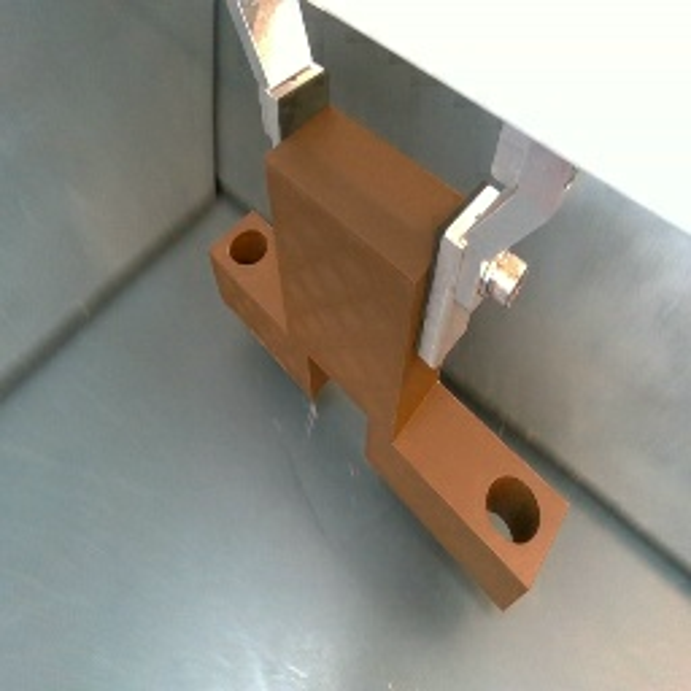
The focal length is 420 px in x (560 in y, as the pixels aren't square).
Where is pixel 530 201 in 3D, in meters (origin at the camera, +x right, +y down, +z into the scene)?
(0.044, -0.025, 0.096)

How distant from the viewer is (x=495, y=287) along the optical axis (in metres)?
0.110

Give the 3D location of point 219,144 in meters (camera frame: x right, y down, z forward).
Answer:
(-0.084, -0.110, 0.301)

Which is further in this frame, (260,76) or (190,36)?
(190,36)

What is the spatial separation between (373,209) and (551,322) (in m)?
0.124

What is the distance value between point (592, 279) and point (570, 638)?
0.400 feet

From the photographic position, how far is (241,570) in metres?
0.194

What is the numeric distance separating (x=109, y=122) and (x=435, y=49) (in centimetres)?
25.0

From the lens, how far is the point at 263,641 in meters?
0.181

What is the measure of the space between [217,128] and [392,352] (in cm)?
22.5

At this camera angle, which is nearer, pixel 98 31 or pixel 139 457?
pixel 139 457

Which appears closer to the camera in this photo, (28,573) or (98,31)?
(28,573)

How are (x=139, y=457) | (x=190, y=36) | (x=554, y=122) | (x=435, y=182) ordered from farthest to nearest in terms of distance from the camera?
(x=190, y=36), (x=139, y=457), (x=435, y=182), (x=554, y=122)

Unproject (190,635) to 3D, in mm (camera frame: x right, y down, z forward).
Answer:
(-64, 94, 182)

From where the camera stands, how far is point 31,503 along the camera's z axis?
20.8 centimetres

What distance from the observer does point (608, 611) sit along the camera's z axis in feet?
0.610

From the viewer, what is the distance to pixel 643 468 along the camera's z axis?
0.192 meters

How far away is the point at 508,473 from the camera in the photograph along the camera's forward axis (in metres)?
0.174

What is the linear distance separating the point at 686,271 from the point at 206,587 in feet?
0.780

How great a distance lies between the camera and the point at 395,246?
12.2 centimetres

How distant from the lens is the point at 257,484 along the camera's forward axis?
213mm

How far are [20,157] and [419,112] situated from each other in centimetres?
22.2

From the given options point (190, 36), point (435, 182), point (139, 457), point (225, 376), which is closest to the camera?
point (435, 182)
